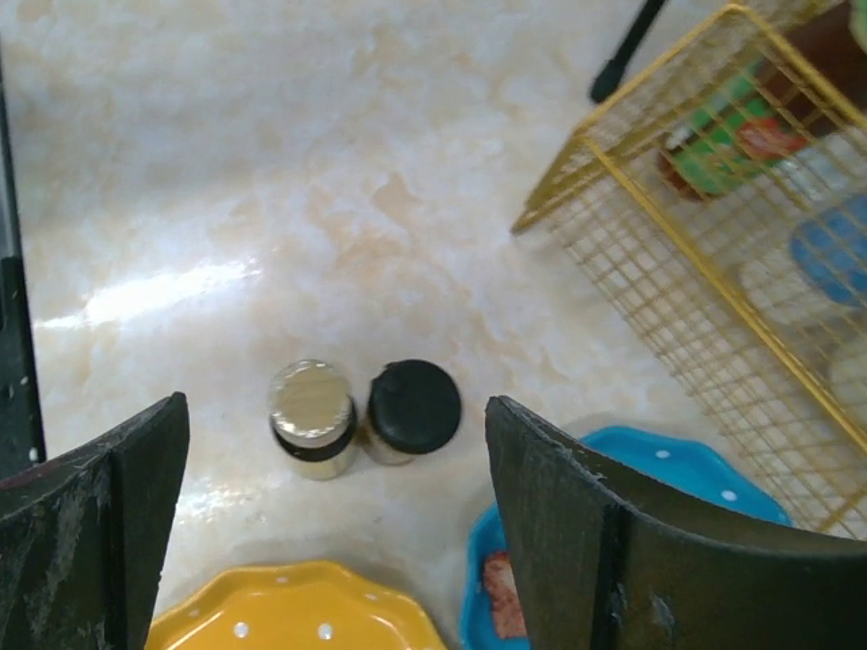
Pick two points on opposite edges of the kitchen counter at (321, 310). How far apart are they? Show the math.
Physical span ≈ 34.9 cm
Edges: (36, 343), (586, 281)
Apparent span = √((586 - 36)² + (343 - 281)²) = 553 px
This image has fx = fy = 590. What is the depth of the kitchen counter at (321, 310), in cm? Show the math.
Distance = focal length · physical span / apparent span = 590 · 34.9 / 553 = 37.2 cm
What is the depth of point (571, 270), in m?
0.38
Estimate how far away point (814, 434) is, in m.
0.35
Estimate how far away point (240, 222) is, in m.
0.38
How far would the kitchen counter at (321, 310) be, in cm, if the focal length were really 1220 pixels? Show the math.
Distance = focal length · physical span / apparent span = 1220 · 34.9 / 553 = 77.0 cm
